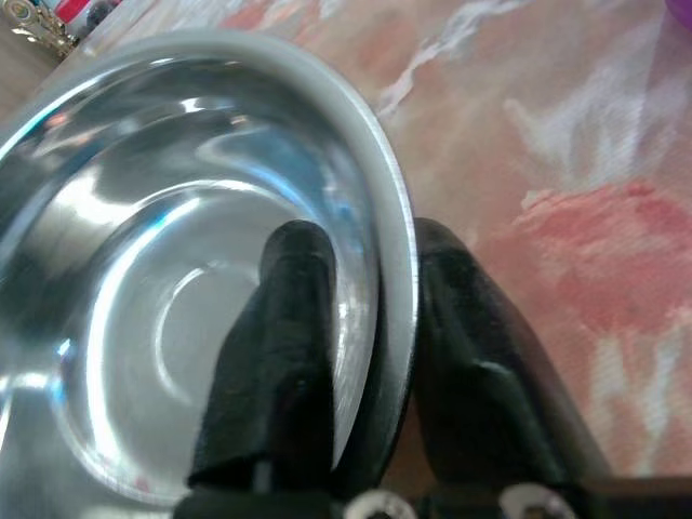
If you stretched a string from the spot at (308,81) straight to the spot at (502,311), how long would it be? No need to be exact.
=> 6 centimeters.
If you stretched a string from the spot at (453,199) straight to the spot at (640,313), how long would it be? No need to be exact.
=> 5 centimeters.
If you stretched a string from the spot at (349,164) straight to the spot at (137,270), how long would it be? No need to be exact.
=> 10 centimeters.
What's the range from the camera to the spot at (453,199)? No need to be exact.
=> 12 centimeters.
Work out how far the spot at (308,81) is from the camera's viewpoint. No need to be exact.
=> 10 centimeters.
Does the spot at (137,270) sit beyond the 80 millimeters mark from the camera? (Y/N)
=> Y.
